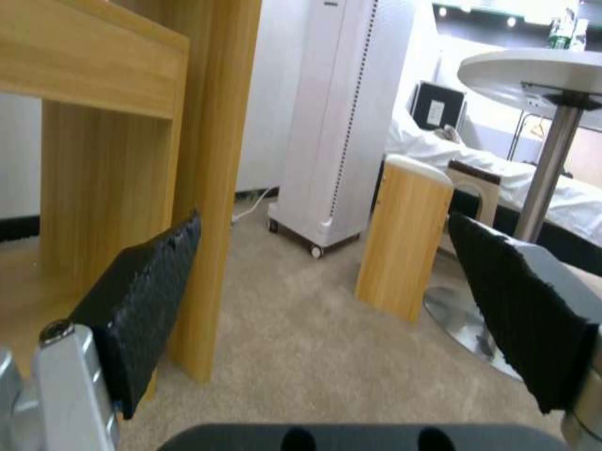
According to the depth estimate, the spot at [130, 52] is 0.332 metres from the camera.
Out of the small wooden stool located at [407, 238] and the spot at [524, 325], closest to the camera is the spot at [524, 325].
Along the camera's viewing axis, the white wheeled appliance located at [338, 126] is 1.034 metres out.
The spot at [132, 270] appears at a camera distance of 0.087 metres.
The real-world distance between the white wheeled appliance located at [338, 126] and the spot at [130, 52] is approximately 0.778 metres.
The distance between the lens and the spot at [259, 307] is 0.771 metres.
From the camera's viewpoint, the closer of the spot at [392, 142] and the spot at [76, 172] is the spot at [76, 172].
